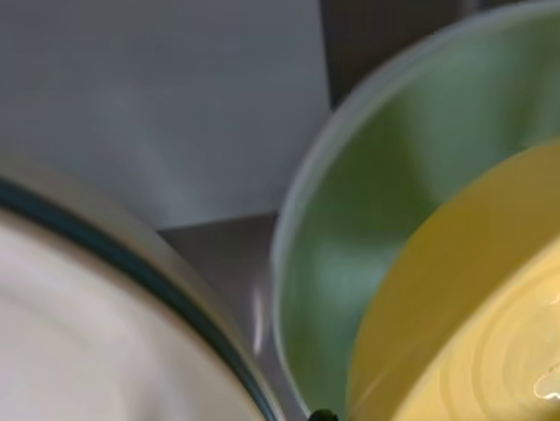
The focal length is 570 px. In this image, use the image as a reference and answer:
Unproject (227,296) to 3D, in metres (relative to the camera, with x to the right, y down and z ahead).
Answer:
(-0.016, 0.027, 0.183)

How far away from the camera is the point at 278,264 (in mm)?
174

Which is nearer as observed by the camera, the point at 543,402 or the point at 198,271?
the point at 543,402

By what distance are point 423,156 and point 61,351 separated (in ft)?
0.376

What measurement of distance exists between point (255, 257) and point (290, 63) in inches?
2.34

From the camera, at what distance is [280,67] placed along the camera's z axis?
15.8cm

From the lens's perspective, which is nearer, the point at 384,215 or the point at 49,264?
the point at 49,264

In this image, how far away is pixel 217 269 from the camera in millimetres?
179

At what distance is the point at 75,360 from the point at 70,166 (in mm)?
53

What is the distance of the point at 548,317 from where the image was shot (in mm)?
121

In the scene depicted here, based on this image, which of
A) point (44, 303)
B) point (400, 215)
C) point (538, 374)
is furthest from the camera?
point (400, 215)

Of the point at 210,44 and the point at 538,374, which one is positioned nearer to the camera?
the point at 538,374

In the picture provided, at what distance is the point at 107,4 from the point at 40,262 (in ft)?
0.214

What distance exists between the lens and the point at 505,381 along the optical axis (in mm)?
122

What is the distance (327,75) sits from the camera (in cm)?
15.9

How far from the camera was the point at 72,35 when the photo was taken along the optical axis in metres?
0.151

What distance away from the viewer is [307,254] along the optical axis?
6.84 inches

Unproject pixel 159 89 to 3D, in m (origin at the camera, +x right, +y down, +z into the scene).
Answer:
(-0.031, -0.032, 0.158)

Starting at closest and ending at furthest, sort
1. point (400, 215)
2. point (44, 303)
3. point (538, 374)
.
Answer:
point (538, 374) → point (44, 303) → point (400, 215)

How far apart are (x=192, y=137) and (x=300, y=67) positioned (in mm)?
36

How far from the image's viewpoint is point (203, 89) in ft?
0.520

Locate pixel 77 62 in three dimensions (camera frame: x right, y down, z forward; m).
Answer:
(-0.051, -0.037, 0.153)

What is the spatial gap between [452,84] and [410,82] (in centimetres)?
1.2
